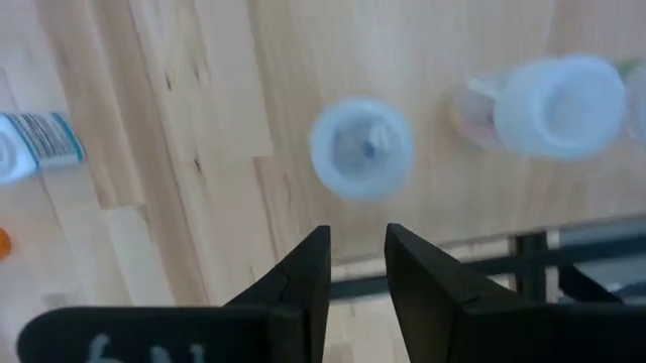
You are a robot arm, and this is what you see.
Kindly provide the distance between pixel (x=49, y=223) and pixel (x=210, y=29). I need it in centimetres. Answer in a sentence.
Answer: The vector from pixel (x=49, y=223) to pixel (x=210, y=29) has a length of 24.6 cm.
Which is farther away in this picture, pixel (x=394, y=39) or pixel (x=210, y=29)? Answer in a sentence.
Answer: Out of pixel (x=394, y=39) and pixel (x=210, y=29), the one further from the camera is pixel (x=210, y=29).
Range to pixel (x=49, y=223), in centimetres? Answer in a sentence.
Answer: Pixel (x=49, y=223) is at a depth of 31.9 cm.
Which one is deeper in the image, pixel (x=344, y=311) or pixel (x=231, y=50)? Answer in a sentence.
Answer: Comparing pixel (x=344, y=311) and pixel (x=231, y=50), the more distant object is pixel (x=344, y=311).
